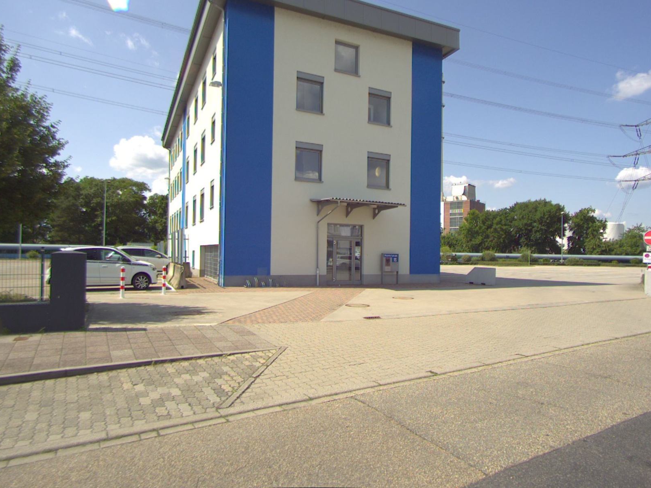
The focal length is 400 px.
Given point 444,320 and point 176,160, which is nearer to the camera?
point 444,320

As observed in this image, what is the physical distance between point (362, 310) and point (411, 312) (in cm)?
121

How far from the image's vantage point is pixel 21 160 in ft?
26.5

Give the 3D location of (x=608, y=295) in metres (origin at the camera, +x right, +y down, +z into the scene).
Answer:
(10.05, 1.74, 14.44)

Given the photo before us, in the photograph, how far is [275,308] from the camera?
9852 millimetres

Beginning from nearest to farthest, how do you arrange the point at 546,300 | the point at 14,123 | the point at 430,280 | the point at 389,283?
the point at 14,123 → the point at 546,300 → the point at 389,283 → the point at 430,280

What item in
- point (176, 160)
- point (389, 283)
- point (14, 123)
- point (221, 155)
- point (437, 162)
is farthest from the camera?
point (176, 160)

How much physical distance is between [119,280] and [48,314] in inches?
321

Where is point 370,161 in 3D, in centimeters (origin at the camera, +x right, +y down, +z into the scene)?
(244, -428, 2172)

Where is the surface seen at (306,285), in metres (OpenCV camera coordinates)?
(-0.77, 1.61, 16.11)

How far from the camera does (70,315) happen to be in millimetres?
6693

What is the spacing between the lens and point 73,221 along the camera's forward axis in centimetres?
7885

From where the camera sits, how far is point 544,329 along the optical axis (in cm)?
835

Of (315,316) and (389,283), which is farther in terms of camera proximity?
(389,283)

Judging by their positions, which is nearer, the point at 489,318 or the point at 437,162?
the point at 489,318

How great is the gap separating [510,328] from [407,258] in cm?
1223

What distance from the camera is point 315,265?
709 inches

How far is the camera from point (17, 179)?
27.2ft

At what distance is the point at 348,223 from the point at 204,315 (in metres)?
13.6

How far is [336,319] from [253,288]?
6.41 metres

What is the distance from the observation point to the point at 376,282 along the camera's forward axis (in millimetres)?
18148

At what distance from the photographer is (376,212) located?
1967 centimetres

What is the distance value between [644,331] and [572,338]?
194 cm
